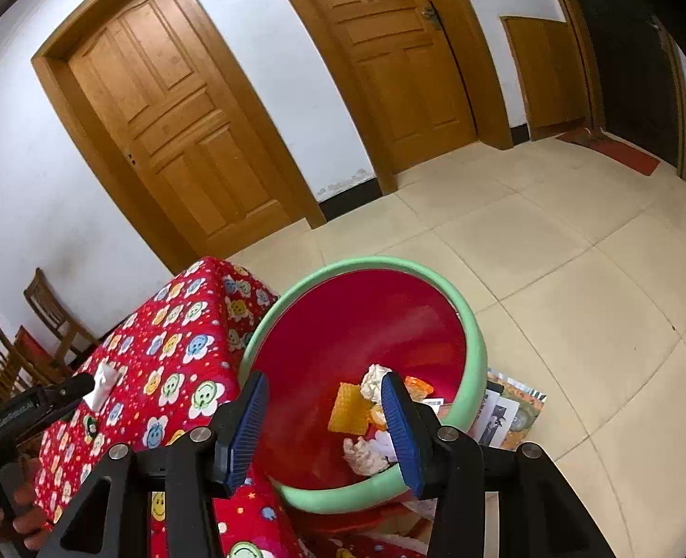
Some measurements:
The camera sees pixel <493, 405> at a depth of 36.0 centimetres.
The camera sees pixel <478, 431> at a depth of 34.8 centimetres.
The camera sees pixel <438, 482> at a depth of 5.8 centimetres.
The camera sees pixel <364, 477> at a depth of 34.6 centimetres.
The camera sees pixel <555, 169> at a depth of 120.4 centimetres.
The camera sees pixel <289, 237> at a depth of 166.9 centimetres.
